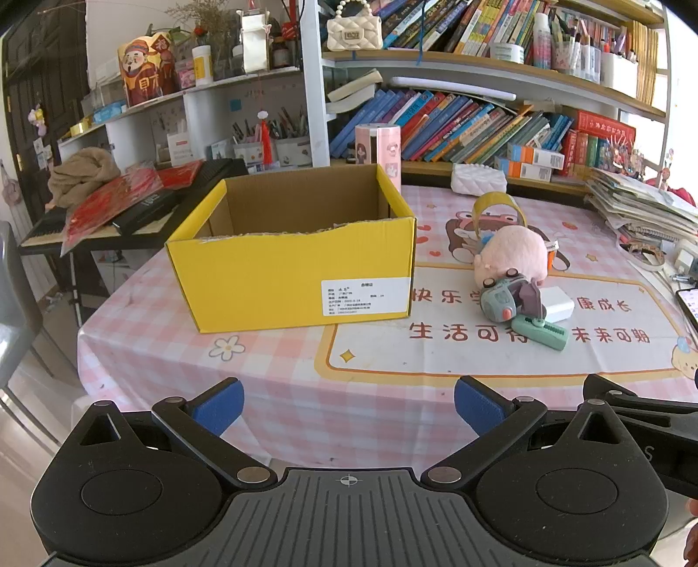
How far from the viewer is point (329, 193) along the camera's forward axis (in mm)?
479

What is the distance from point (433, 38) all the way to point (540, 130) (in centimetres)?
36.0

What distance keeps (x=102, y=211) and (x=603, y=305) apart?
1118 millimetres

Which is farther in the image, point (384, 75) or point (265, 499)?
point (384, 75)

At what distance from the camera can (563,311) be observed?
0.324 m

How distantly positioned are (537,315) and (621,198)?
0.452 meters

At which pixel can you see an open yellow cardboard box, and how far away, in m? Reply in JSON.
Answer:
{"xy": [288, 279], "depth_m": 0.315}

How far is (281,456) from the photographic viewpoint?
1.282 feet

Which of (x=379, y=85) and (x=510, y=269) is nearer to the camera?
(x=510, y=269)

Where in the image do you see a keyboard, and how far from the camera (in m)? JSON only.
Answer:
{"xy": [131, 210], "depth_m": 0.609}

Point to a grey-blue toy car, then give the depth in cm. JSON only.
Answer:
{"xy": [502, 299], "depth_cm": 31.8}

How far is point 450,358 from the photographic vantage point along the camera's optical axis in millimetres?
307

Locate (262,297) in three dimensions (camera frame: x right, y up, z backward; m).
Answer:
(-0.090, 0.004, -0.324)

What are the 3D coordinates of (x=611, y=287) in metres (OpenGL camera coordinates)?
(0.406, 0.021, -0.388)

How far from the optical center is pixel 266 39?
21.77 inches

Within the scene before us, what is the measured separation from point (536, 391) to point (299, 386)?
226 mm

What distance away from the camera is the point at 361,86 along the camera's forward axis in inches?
26.34

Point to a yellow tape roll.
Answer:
[497, 207]

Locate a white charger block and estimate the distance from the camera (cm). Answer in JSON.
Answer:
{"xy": [556, 303], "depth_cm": 32.5}

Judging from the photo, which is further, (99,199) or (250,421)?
(99,199)

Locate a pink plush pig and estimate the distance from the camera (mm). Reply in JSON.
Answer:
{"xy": [515, 257], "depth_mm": 342}

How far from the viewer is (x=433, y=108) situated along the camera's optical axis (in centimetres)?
69.5
